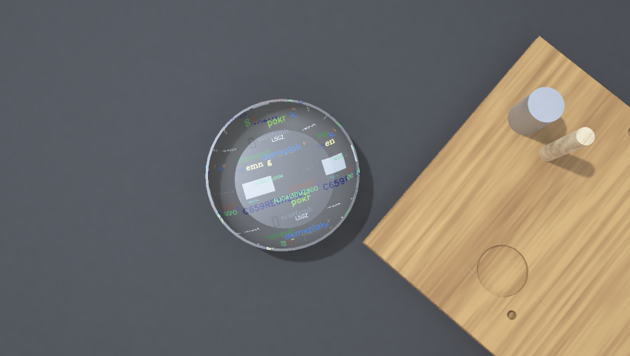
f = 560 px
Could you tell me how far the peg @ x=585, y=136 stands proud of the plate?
2.0 inches.

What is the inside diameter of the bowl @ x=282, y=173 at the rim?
3.5 inches.

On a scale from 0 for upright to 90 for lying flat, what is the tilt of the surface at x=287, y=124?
54°.

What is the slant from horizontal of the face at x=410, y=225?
0°.

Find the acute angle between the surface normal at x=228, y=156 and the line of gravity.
43°.

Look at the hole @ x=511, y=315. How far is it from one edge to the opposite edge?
0.2 inches.

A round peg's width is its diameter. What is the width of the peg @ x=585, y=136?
0.4 inches.

